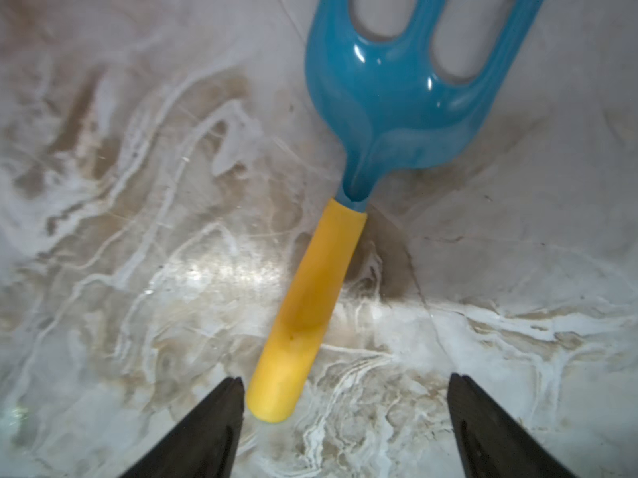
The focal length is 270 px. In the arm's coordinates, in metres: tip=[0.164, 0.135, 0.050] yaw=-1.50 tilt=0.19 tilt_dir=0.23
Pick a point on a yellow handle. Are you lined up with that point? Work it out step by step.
Yellow handle: at (306, 315)
Going straight down, the gripper lands at: (352, 320)
Offset right in the picture ≈ -0.018 m
Offset up in the picture ≈ 0.016 m
Picture right, in the arm's axes = (cos(yaw), sin(yaw)) = (cos(-1.50), sin(-1.50)) = (0.071, -0.997)
Picture up, in the arm's axes = (-sin(yaw), cos(yaw)) = (0.997, 0.071)
Move = offset right * picture right + offset up * picture up = -0.018 * (0.071, -0.997) + 0.016 * (0.997, 0.071) = (0.015, 0.019) m
New position = tip + move = (0.164, 0.135) + (0.015, 0.019) = (0.179, 0.154) m
Distance to move = sqrt(0.015^2 + 0.019^2) = 0.024 m
Lined up (within 0.02 m)? 0.024 >= 0.02, so no
